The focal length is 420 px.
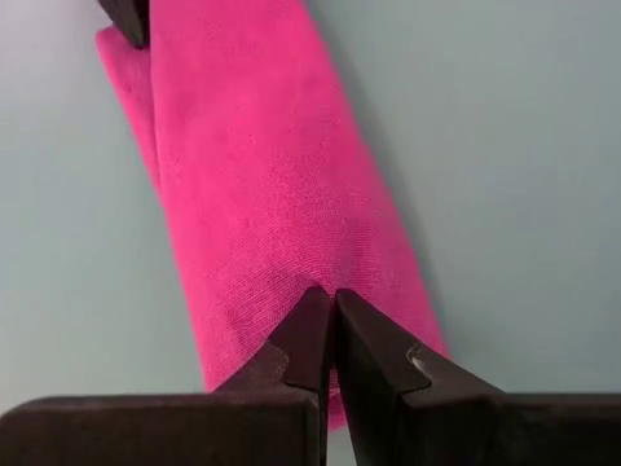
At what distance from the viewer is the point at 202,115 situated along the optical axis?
15.0 centimetres

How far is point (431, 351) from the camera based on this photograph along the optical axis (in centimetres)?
7.2

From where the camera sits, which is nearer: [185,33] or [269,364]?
[269,364]

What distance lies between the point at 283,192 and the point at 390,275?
0.137 feet

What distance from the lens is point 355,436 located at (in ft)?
0.272

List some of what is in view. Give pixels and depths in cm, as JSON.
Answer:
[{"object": "towel", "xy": [264, 168], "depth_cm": 13.4}]

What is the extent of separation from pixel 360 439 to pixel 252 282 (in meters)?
0.061

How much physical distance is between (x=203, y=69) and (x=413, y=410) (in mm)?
143

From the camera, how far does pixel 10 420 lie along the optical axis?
0.114 ft

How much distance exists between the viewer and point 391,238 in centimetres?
13.5

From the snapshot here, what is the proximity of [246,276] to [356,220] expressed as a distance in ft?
0.125

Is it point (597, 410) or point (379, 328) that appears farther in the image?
point (379, 328)

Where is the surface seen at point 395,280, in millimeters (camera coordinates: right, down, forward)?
(26, 15, 131)

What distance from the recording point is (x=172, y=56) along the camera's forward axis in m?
0.161

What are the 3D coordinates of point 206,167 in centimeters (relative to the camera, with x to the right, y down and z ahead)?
(-3.6, -2.2, 14.2)

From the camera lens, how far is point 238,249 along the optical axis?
13.2cm

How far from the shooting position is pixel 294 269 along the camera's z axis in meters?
0.126

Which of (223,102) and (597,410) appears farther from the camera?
(223,102)
